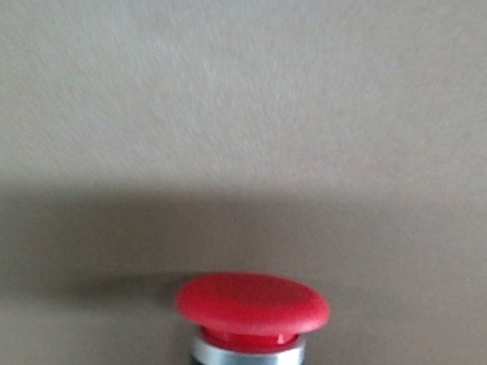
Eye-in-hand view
How long do you think the red-capped button is? [inches] 1.5 inches
The red-capped button — depth? [inches] 6.0 inches
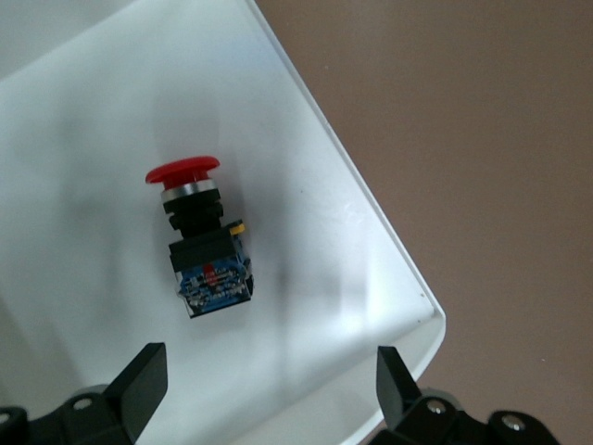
The red-capped button — depth? [inches] 7.3 inches
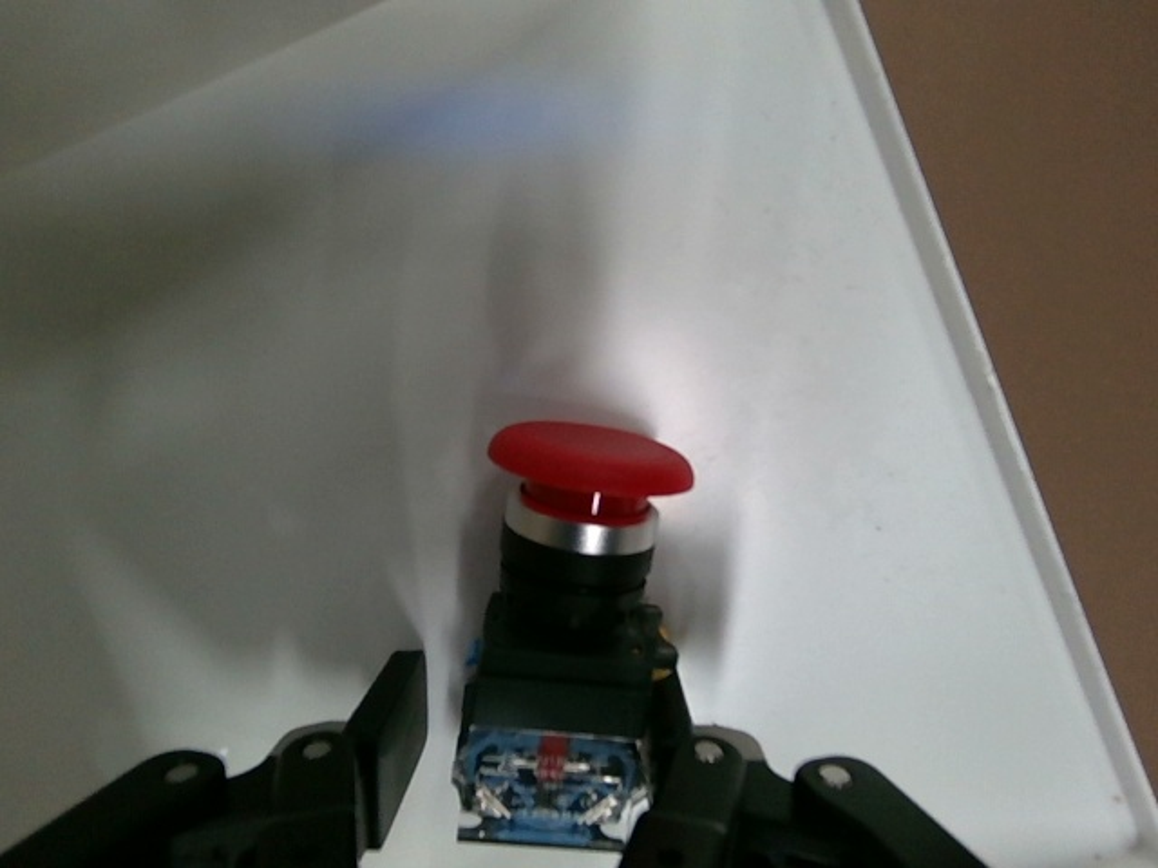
The red-capped button — depth? [inches] 5.0 inches
